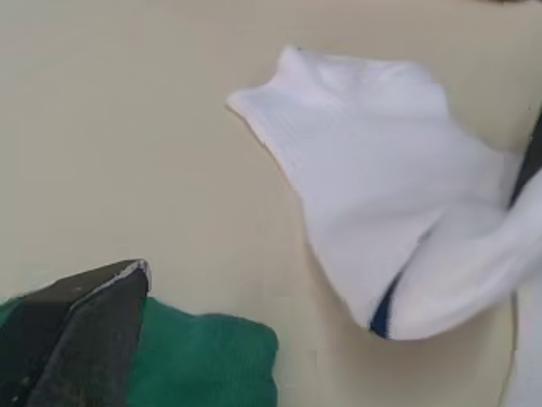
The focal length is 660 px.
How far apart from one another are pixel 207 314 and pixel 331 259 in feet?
0.16

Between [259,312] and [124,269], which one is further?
[259,312]

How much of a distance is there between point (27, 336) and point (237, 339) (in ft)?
0.45

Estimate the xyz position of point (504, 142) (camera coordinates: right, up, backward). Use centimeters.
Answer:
(10.3, 2.7, -28.6)

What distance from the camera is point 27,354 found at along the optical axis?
69 mm

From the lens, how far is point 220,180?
277 mm

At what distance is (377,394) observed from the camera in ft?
0.64

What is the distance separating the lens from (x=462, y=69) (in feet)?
1.10

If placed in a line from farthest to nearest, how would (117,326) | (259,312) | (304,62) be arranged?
(304,62) → (259,312) → (117,326)

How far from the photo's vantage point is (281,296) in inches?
8.98

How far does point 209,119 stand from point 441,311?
171 millimetres

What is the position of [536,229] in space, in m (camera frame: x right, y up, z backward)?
(0.069, -0.007, -0.167)

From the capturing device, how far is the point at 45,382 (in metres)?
0.07

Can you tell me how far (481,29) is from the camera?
368 mm

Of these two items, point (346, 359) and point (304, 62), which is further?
point (304, 62)

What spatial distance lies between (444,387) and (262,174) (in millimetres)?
121

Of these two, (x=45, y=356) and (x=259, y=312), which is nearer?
(x=45, y=356)

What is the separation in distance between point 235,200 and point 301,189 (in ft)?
0.09

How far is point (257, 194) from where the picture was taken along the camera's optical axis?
26.9cm

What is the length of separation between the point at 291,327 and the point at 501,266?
0.08 metres

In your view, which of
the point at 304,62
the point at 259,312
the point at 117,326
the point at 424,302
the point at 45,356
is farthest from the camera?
the point at 304,62

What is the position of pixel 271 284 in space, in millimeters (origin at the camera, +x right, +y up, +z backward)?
(0, -28, -232)

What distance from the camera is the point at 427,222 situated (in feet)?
0.68
